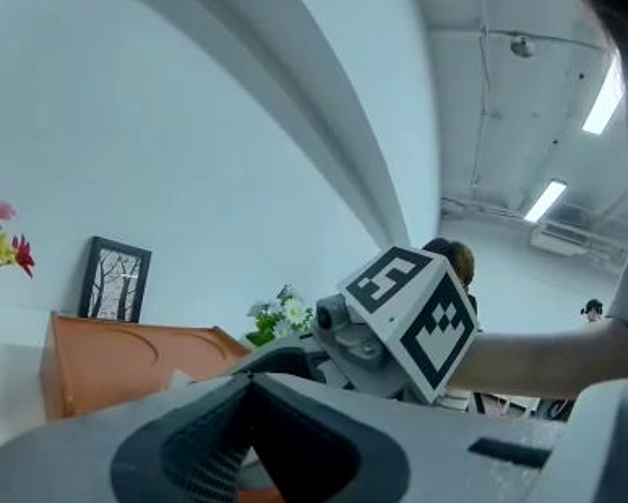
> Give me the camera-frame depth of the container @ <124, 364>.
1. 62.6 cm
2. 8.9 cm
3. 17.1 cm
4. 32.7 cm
3. 17.1 cm
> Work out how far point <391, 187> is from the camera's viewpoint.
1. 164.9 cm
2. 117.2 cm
2. 117.2 cm
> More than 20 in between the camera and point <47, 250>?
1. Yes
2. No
2. No
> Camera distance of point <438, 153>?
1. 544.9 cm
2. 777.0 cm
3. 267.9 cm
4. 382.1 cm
3. 267.9 cm
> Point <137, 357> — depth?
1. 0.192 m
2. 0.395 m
1. 0.192 m
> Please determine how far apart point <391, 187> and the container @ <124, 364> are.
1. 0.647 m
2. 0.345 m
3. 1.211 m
3. 1.211 m
